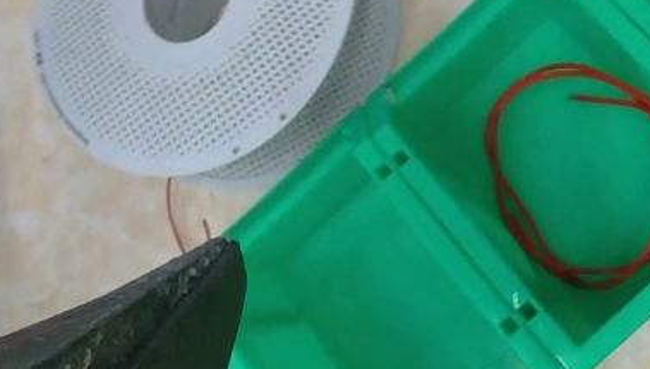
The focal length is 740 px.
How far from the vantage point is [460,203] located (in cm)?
32.8

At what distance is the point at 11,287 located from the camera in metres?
0.53

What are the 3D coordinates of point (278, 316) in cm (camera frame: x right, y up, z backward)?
(-2.3, -7.0, -41.6)

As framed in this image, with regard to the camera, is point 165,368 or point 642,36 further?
point 642,36

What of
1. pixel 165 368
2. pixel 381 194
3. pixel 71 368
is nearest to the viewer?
pixel 71 368

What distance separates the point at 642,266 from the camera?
336mm

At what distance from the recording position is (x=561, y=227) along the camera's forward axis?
1.227 ft

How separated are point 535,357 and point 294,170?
0.550 ft

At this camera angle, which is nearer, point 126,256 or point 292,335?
point 292,335

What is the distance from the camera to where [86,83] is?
0.44 metres

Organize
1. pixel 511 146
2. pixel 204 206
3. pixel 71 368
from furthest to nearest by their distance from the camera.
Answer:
pixel 204 206
pixel 511 146
pixel 71 368

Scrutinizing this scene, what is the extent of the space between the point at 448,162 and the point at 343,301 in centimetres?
9.7

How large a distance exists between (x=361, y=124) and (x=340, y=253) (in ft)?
0.29

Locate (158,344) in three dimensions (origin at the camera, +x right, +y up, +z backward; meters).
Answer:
(-0.023, -0.023, -0.116)

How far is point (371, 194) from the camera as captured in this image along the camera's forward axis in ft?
1.40

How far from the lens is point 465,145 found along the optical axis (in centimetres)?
40.1

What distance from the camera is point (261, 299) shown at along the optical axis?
1.357ft

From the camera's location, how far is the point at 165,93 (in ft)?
1.36

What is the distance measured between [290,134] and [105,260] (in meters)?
0.14

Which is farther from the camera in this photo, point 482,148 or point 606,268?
point 482,148

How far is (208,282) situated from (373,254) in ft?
0.95

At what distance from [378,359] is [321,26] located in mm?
180

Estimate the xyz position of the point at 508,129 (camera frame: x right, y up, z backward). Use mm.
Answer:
(100, 30, -393)
